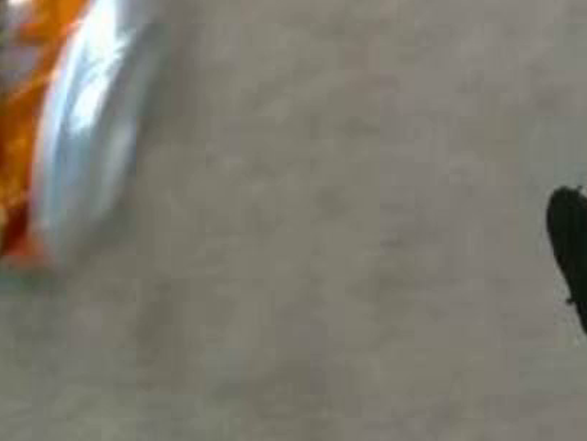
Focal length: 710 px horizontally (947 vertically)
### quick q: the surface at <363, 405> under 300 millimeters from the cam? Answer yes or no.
Yes

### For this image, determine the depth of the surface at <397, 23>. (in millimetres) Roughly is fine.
193 millimeters

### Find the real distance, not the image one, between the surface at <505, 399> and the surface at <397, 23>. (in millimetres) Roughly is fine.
79 millimeters

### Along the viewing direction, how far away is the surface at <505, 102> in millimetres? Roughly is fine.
191 millimeters

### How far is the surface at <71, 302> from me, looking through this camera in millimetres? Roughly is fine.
180 millimeters

